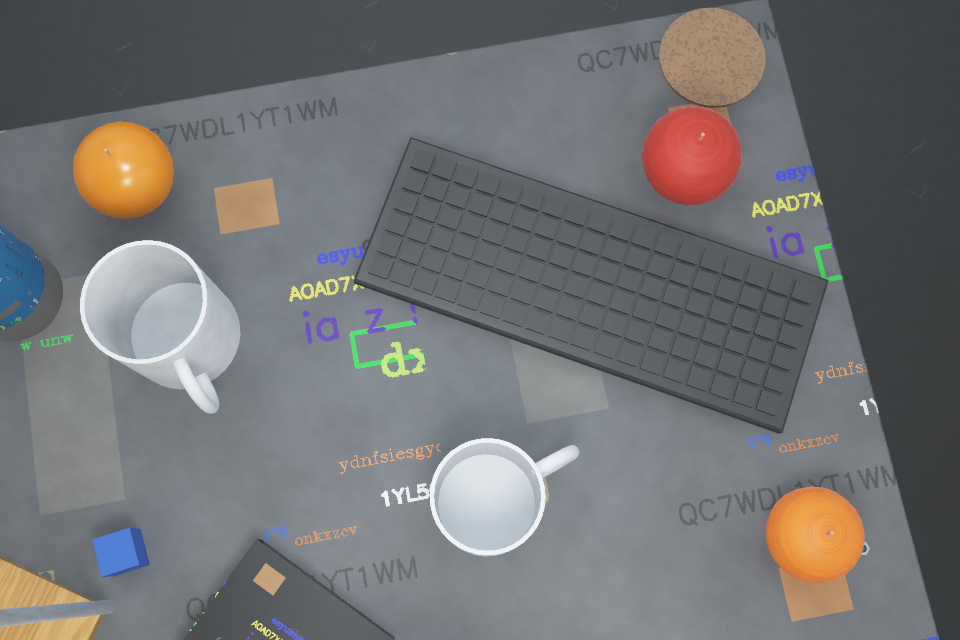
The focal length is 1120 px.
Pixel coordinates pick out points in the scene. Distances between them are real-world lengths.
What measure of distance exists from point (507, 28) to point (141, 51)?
56.6 cm

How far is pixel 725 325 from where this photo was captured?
2.915 ft

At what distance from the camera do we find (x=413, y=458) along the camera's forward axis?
2.884 feet

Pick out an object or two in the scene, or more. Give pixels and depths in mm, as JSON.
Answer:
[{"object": "coaster", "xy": [712, 57], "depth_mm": 949}, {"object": "mug", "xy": [491, 494], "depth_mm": 869}]

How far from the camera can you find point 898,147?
1.699 m

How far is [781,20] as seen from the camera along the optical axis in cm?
174.4

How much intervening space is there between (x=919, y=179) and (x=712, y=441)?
3.234 ft

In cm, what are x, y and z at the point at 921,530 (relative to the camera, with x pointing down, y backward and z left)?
(29.6, -157.6, -62.0)

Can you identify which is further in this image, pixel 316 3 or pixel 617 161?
pixel 316 3

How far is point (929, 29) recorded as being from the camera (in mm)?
1741

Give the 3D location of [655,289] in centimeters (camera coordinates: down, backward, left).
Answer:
(-2.4, -89.2, -13.9)

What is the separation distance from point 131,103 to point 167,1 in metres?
0.176

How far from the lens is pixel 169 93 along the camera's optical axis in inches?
67.48

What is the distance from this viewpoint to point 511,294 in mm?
893

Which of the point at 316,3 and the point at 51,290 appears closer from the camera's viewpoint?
the point at 51,290

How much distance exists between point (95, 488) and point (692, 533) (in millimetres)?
465

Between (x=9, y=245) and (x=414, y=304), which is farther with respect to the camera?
(x=414, y=304)

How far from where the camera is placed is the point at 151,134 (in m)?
0.882
